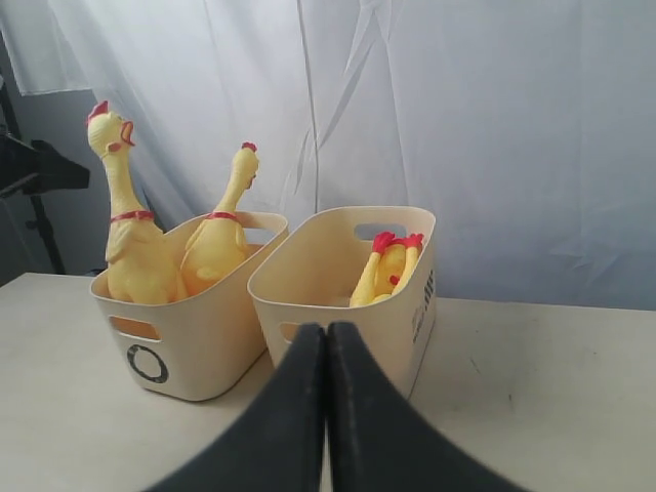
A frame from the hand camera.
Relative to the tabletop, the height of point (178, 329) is 117 millimetres.
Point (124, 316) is 130 millimetres above the tabletop.
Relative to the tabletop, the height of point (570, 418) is 0 millimetres.
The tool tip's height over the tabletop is 320 millimetres.
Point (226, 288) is 140 millimetres above the tabletop.
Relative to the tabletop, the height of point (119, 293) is 134 millimetres.
